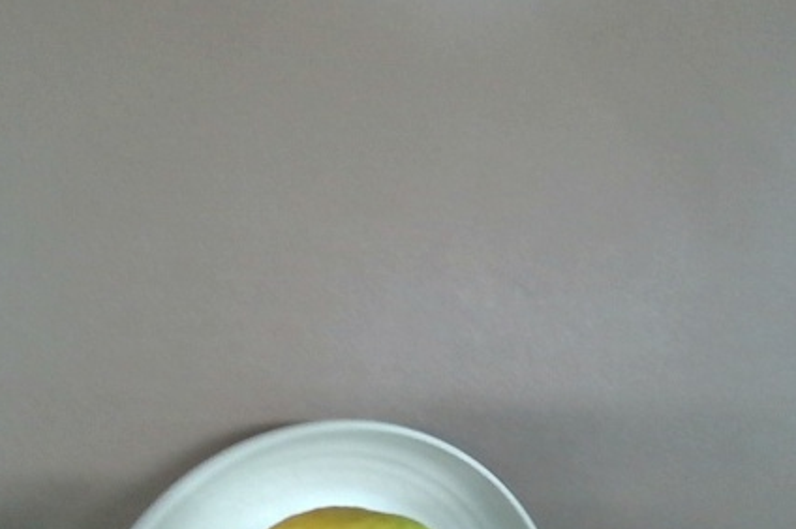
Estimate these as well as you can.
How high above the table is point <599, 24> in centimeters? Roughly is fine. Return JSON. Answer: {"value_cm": 0}
